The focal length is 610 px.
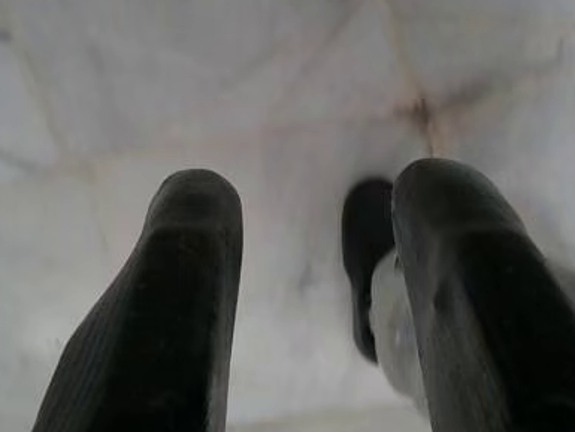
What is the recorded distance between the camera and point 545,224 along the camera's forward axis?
0.654m

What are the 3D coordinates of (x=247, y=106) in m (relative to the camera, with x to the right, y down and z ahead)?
(-0.043, -0.116, 0.639)

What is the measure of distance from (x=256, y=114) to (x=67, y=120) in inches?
8.02

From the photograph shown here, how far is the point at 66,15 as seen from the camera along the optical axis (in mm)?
631

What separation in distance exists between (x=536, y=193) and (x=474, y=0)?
0.214 meters

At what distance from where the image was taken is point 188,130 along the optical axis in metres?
0.644

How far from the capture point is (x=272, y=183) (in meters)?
0.650

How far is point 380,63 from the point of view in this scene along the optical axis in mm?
631

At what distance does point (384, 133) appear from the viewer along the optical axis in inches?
25.22

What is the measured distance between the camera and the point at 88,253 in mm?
668

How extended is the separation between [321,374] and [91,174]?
0.332 m

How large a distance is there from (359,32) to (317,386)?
38.4cm

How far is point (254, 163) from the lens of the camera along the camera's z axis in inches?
25.49

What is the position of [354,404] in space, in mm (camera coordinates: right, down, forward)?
(73, 204, 683)

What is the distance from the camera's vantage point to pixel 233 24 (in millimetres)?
628

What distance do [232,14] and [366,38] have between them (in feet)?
0.471

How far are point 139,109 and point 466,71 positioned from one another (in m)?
0.349

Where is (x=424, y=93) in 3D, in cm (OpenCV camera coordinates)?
(14.4, -12.9, 63.5)
